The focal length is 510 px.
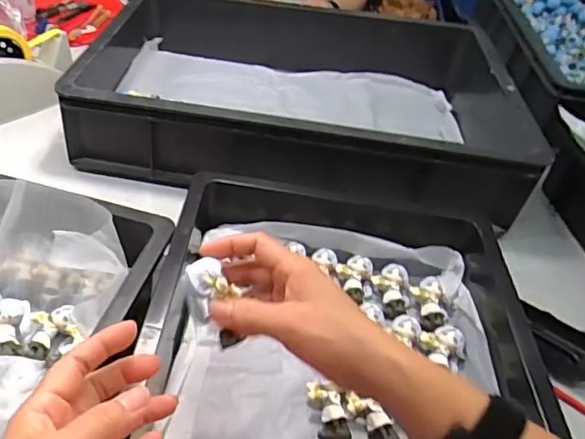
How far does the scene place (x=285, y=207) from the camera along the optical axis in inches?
23.81

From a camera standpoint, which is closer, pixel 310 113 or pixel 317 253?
pixel 317 253

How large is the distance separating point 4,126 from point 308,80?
1.604 ft

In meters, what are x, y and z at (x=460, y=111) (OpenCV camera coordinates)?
(0.256, -0.169, 0.838)

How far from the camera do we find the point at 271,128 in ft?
1.989

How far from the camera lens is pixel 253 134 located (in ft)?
1.995

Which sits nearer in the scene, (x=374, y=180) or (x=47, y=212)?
(x=47, y=212)

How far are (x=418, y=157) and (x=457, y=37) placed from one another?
0.339m

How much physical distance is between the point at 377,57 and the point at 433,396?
65.4 cm

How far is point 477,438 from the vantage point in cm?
30.4

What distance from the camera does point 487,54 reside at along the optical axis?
77.7cm

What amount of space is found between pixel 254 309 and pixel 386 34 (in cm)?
62.7

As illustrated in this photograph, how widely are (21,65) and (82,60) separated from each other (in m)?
0.116

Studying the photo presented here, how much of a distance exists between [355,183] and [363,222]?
2.29 inches

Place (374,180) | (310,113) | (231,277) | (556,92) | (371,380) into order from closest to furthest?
(371,380) → (231,277) → (374,180) → (556,92) → (310,113)

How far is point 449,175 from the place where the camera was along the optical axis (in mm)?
606

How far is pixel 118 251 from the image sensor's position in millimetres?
467

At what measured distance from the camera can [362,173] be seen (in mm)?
625

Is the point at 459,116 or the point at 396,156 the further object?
the point at 459,116

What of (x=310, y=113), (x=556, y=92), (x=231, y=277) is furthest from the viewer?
(x=310, y=113)

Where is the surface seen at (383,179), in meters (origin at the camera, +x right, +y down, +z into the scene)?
(0.105, -0.047, 0.626)

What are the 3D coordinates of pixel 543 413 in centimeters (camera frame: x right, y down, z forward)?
(17.6, 13.8, 39.5)

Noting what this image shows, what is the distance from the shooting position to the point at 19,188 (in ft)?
1.433
